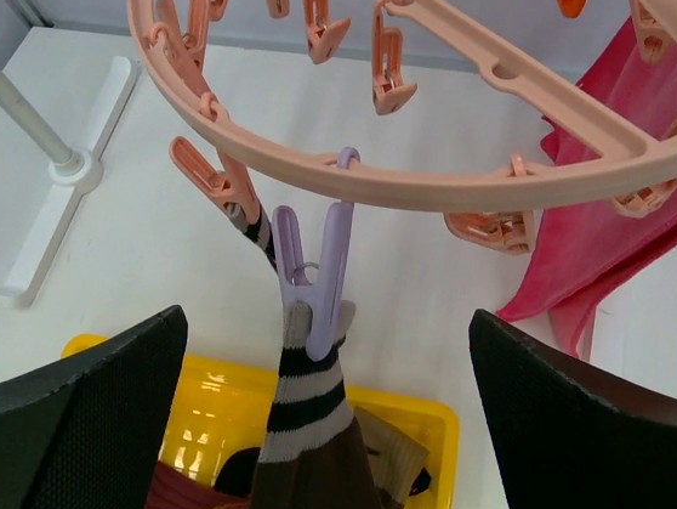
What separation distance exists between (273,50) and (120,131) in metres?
0.238

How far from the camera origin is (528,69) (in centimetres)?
16.1

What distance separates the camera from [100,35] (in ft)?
2.345

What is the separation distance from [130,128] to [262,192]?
21.9 centimetres

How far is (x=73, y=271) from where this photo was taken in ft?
1.798

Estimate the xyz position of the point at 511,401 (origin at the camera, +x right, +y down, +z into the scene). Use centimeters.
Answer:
(4.1, 3.5, 11.2)

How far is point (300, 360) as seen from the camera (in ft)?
0.585

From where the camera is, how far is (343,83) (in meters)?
0.629

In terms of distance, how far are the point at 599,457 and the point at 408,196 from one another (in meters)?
0.094

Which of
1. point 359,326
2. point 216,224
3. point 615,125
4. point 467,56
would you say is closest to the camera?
point 615,125

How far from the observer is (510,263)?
50.5 cm

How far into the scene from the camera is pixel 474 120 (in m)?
0.585

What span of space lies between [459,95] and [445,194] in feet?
1.660

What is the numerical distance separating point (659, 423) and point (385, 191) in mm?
102

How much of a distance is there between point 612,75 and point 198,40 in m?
0.387

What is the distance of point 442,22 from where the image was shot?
181mm

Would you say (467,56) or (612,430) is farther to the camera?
(467,56)

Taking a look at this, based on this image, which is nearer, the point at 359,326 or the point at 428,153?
the point at 359,326

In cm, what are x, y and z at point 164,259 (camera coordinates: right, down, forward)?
(-20.0, 0.6, 54.3)

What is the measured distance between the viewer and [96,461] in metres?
0.091

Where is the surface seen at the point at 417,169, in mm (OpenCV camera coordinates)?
(94, -100, 563)

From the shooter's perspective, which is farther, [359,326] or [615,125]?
[359,326]

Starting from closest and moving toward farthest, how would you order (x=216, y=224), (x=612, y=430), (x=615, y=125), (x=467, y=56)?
(x=612, y=430) < (x=615, y=125) < (x=467, y=56) < (x=216, y=224)
